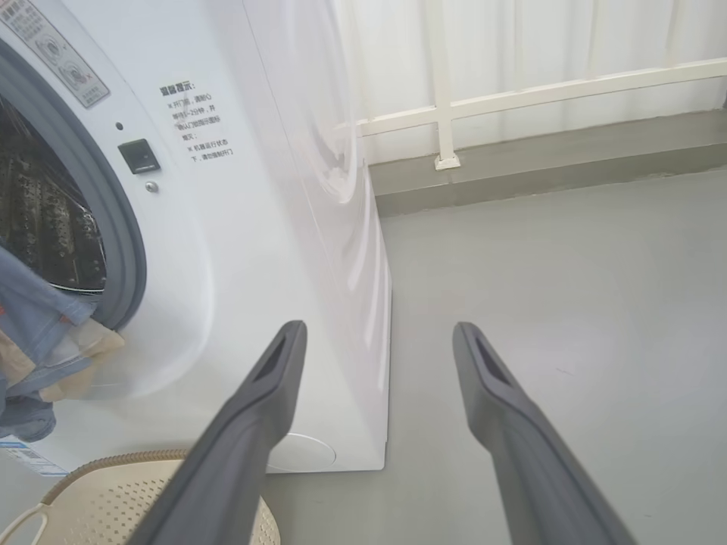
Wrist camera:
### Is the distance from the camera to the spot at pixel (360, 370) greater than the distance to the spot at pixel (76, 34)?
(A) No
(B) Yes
(B)

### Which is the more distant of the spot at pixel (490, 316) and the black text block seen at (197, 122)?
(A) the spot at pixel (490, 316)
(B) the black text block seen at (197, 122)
(A)

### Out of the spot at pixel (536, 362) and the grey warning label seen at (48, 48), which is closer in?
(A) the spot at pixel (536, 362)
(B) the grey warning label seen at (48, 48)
(B)

